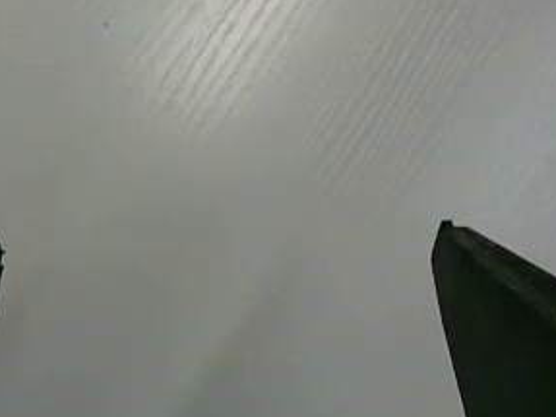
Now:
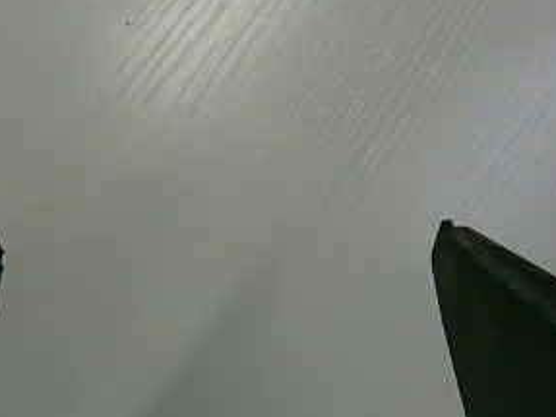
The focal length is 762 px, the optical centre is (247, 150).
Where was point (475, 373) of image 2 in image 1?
on the gripper
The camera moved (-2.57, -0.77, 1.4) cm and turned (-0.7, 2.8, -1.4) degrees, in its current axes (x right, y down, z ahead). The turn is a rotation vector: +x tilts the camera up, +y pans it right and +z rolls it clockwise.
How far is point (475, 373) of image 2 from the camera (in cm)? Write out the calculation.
In image 1: it moves with the camera, so can't triangulate
Depth ≈ 12.6 cm
